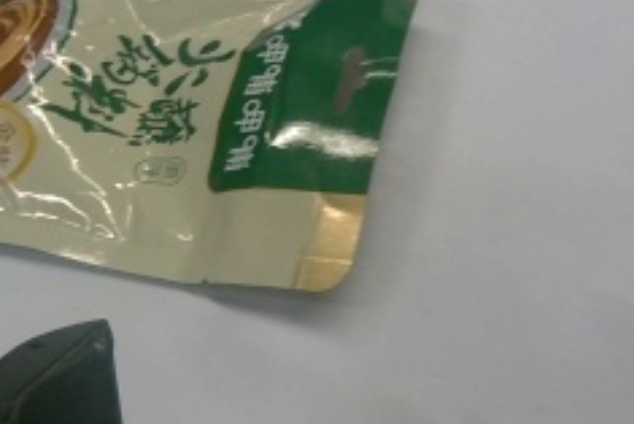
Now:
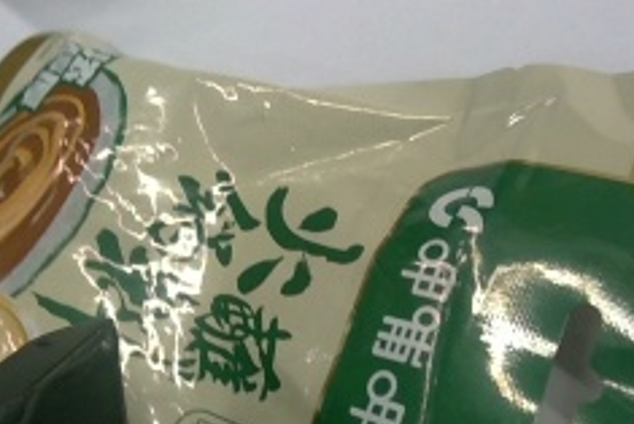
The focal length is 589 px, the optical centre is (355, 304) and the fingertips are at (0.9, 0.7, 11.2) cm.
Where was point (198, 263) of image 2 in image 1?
[137, 85]
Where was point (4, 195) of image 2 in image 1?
out of view
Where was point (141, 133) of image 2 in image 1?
[89, 11]
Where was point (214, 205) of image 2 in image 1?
[143, 54]
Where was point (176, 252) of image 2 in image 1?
[122, 79]
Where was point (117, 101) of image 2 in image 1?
out of view
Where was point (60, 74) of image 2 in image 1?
out of view
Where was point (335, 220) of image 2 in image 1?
[220, 44]
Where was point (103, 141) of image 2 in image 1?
[63, 14]
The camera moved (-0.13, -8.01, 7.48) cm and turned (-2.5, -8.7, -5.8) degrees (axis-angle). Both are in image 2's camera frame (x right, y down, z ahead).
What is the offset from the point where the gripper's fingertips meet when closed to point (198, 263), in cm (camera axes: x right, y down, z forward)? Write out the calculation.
Same point in image 1: (137, 85)
Lens distortion: small
Without the rotation = (137, 85) rotated by (2.5, 8.7, 5.8) degrees = (255, 49)
Disparity in y = 49 - 263 = -214 px
Pixels from centre = 49 - 304 = -255 px
Depth = (focal length * move down - pixels from centre * move ahead) / disparity = (589 * (-8.01) - (-255) * 7.48) / (-214) = (-4717.89 - (-1907.4)) / (-214) = -2810.49 / (-214) = 13.1 cm
Right of the camera = (x - centre x) * depth / focal length = (198 - 355) * 13.1 / 589 = -3.5 cm
Down from the camera = (y - centre y) * depth / focal length = (263 - 304) * 13.1 / 589 = -0.9 cm
Offset = (right, down, depth) - fingertips = (-3.5, -0.9, 13.1) - (0.9, 0.7, 11.2) = (-4.4, -1.6, 1.9) cm
If I closed now, would that point be between the fingertips? no
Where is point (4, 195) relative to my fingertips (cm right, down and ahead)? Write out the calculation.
Same point in image 1: out of view, so can't triangulate
Depth by eye ≈ 12.9 cm
Right of the camera = (x - centre x) * depth / focal length = (4 - 355) * 12.9 / 589 = -7.7 cm
Down from the camera = (y - centre y) * depth / focal length = (195 - 304) * 12.9 / 589 = -2.4 cm
Offset = (right, down, depth) - fingertips = (-7.7, -2.4, 12.9) - (0.9, 0.7, 11.2) = (-8.6, -3.1, 1.7) cm
If I closed now, would that point be between the fingertips? no
